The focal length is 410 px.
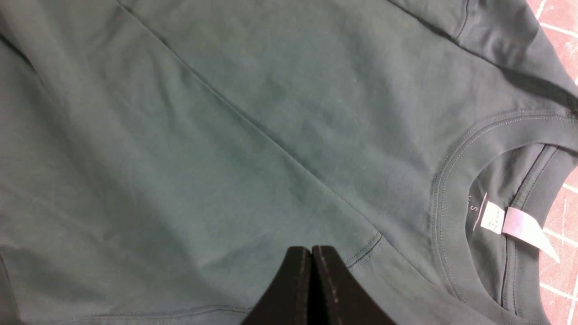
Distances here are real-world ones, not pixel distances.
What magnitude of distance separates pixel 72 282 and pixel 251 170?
0.14 m

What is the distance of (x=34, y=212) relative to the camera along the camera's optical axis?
0.28 metres

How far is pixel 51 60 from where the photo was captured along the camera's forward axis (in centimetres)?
29.1

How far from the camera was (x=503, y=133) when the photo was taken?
1.092ft

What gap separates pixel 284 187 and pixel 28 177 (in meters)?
0.17

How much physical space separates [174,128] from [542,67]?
0.30m

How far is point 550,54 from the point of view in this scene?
1.148 feet

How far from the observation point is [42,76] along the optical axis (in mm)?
289

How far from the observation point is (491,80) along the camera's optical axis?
340 millimetres

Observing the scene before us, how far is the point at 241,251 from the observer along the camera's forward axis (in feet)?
0.93

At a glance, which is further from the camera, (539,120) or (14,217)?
(539,120)

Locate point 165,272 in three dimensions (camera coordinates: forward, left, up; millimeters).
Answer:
(273, 88, -68)

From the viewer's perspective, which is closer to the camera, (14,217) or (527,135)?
(14,217)

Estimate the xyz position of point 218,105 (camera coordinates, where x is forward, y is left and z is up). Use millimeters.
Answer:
(306, 59, 48)

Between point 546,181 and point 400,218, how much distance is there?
0.13m

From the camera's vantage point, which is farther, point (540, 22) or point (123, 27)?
point (540, 22)

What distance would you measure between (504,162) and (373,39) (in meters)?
0.14

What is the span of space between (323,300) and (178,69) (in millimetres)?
259

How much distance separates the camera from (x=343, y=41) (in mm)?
329

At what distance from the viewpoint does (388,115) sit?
1.058 feet

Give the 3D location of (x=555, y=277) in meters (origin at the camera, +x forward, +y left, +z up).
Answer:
(0.320, -0.201, -0.084)
